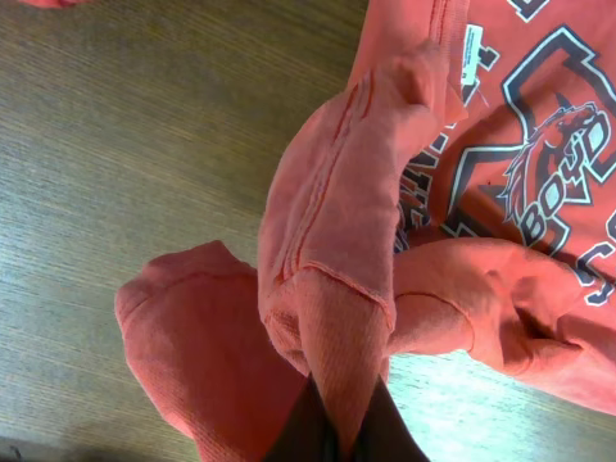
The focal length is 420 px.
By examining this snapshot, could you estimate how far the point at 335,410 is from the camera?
2.89 inches

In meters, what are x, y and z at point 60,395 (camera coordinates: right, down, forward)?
(-0.156, 0.105, 0.278)

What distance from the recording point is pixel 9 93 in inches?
9.00

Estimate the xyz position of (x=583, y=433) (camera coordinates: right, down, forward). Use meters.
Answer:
(0.231, 0.170, 0.325)

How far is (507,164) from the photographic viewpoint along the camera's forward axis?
23.7cm

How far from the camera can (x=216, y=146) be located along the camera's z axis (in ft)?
0.794

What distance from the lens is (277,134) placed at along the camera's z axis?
0.795ft

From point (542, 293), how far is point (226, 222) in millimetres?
199

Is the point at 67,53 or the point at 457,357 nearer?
the point at 67,53

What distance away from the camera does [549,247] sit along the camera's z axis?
0.248 m

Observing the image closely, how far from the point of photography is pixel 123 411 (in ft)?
0.933

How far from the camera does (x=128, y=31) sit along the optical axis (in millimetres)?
224

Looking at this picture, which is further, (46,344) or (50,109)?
(46,344)

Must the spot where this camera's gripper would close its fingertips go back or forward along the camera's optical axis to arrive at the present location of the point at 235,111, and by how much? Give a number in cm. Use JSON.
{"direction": "forward", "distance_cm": 14.3}

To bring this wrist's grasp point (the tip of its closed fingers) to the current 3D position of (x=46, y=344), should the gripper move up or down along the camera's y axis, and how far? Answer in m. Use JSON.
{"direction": "down", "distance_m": 0.035}

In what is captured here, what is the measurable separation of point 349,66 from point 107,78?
0.425 ft

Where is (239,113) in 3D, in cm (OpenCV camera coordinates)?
(-3.8, -6.6, 23.8)

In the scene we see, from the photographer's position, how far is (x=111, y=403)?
0.282 meters

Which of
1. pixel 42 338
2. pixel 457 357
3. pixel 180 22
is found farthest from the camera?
pixel 457 357

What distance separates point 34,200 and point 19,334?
3.30 inches

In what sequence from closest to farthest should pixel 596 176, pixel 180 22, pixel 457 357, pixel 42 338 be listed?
1. pixel 180 22
2. pixel 596 176
3. pixel 42 338
4. pixel 457 357

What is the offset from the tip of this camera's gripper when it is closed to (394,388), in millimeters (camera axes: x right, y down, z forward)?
(55, 80, 203)

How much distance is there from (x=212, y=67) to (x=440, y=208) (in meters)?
0.150

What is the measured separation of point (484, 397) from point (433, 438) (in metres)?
0.051

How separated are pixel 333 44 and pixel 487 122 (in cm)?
9.8

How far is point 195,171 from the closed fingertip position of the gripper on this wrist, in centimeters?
18.0

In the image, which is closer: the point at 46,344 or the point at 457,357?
the point at 46,344
